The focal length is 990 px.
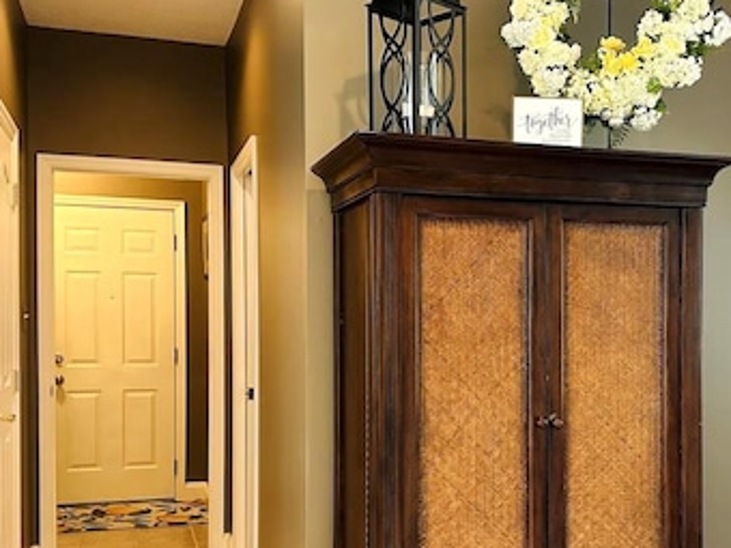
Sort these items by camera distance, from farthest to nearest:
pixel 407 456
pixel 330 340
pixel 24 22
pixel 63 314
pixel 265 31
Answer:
1. pixel 63 314
2. pixel 24 22
3. pixel 265 31
4. pixel 330 340
5. pixel 407 456

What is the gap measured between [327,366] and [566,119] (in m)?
1.06

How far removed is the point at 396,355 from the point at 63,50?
3.47 m

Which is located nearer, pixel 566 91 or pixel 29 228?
pixel 566 91

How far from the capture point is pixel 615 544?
8.92 ft

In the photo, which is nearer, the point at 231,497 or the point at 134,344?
the point at 231,497

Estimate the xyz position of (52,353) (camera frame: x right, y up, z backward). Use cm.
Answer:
(-160, -42, -531)

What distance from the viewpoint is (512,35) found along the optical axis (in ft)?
9.66

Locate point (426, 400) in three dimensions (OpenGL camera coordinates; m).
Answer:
(0.16, -0.34, -2.63)

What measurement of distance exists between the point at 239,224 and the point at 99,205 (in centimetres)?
262

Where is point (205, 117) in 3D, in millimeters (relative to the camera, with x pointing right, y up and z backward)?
(-840, 827, -5504)

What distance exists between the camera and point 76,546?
575 cm

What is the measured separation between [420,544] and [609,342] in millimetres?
777

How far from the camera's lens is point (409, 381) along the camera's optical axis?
2610 millimetres

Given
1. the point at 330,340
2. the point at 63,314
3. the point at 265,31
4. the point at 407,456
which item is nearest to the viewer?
the point at 407,456

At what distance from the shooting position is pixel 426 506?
260cm

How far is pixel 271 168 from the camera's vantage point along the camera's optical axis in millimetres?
3891

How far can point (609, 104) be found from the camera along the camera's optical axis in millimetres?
2921

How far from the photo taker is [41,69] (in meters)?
5.34

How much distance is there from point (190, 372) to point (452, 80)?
4461mm

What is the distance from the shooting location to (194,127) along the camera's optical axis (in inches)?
216

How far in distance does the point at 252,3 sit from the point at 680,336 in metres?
2.52
